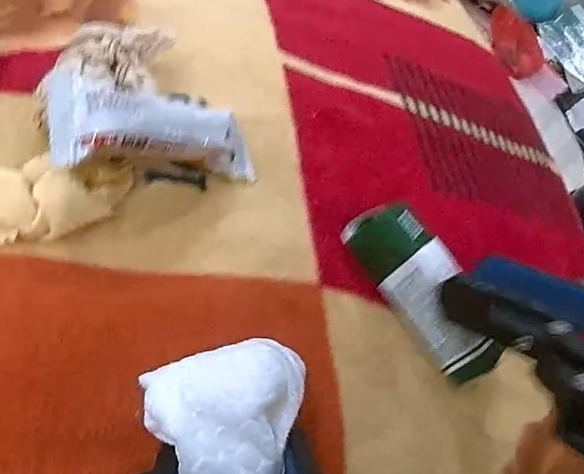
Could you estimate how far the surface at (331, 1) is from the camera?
0.301 metres
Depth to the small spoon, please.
Not in view
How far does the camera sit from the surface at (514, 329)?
0.138 metres
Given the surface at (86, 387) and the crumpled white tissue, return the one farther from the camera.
The surface at (86, 387)
